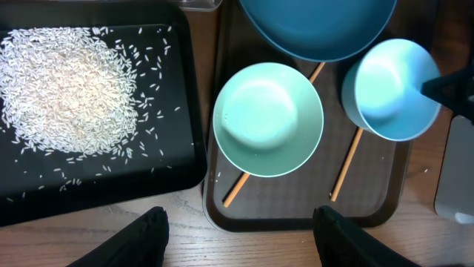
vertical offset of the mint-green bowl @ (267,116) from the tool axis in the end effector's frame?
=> down by 0.039 m
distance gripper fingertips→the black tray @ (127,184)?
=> approximately 0.216 m
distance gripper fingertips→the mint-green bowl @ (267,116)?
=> approximately 0.213 m
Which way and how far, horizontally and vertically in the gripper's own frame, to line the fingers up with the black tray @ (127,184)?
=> left by 0.125 m / down by 0.098 m
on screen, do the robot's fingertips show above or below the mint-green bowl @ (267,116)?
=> below
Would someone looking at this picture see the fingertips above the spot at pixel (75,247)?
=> yes
